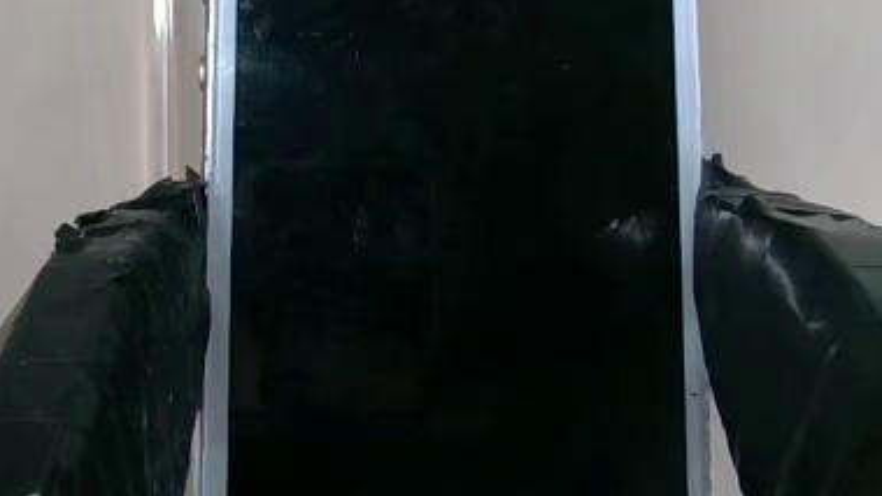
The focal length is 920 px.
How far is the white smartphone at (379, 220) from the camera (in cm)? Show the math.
True size ≈ 5.2 cm
Edges: (210, 220), (694, 220)
Size in pixels = 694 - 210 = 484 px
Distance from the camera = focal length × true size / size in pixels = 920 × 5.2 / 484 = 9.9 cm
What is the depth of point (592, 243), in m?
0.099
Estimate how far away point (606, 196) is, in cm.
10.0
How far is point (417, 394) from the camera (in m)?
0.096
